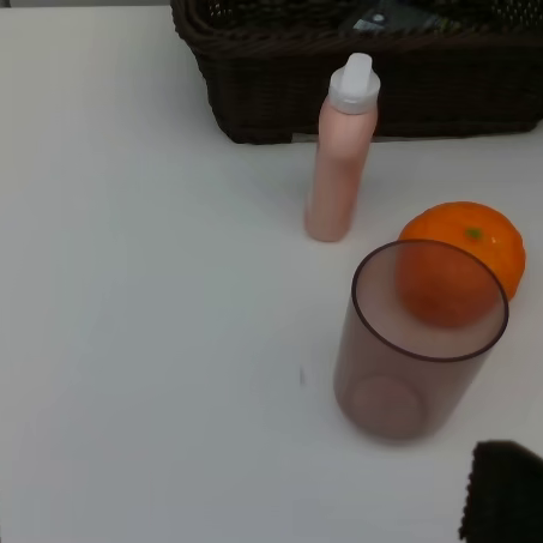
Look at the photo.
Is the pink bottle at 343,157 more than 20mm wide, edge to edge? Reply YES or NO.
YES
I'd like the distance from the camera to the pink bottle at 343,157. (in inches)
16.9
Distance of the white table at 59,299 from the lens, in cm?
45.9
